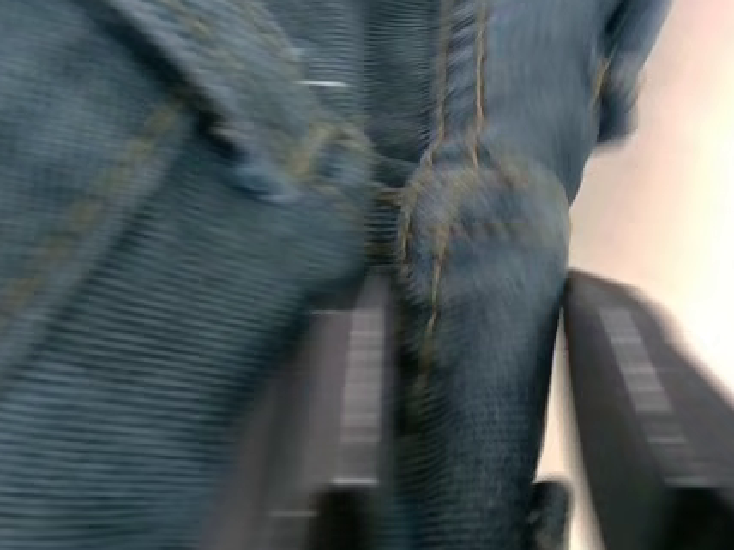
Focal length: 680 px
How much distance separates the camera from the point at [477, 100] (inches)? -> 4.1 inches, roughly.
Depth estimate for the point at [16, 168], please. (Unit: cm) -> The depth is 7.6 centimeters.
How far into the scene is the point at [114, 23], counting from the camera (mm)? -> It's roughly 81 millimeters from the lens.
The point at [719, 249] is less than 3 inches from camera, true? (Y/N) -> N
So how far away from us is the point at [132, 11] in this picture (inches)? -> It's roughly 3.2 inches from the lens.
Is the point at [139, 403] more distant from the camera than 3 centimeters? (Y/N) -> Y
